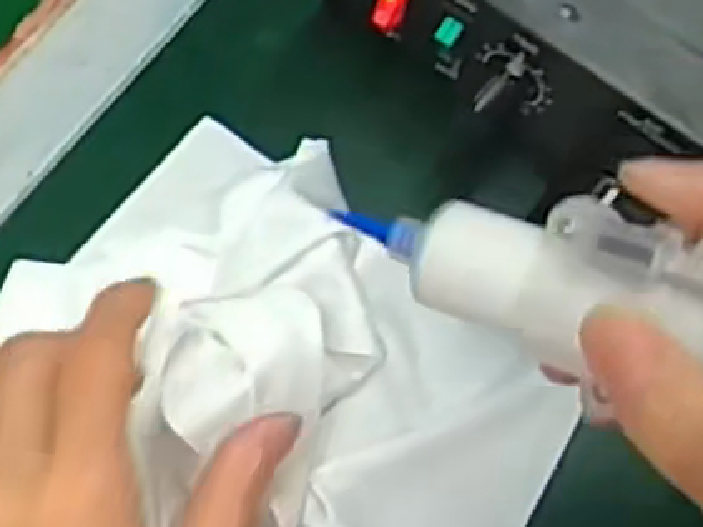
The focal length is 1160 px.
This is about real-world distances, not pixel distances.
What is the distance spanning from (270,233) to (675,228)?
0.494 ft

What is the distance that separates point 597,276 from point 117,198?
19.1cm

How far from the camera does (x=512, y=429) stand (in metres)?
0.35

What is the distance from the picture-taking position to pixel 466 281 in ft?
0.81

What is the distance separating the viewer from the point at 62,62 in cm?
39.5

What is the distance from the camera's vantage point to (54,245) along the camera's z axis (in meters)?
0.37

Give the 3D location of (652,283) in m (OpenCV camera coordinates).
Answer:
(0.058, 0.004, 0.227)

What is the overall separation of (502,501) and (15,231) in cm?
17.4

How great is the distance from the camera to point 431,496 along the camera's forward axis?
13.43 inches

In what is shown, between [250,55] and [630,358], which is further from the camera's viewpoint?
[250,55]

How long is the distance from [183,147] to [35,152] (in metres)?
0.05

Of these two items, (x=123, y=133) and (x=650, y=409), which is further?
(x=123, y=133)

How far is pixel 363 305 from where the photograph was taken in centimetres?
35.1

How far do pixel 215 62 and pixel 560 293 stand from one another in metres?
0.20

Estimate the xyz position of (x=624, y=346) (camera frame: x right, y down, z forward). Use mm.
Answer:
(50, 15, 217)

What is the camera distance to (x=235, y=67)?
1.296 ft

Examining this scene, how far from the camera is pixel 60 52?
0.40m

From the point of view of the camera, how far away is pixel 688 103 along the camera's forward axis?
13.16 inches

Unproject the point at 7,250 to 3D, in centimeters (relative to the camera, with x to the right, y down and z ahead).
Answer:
(-11.0, -0.4, 36.6)

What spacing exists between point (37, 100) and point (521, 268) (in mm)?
214
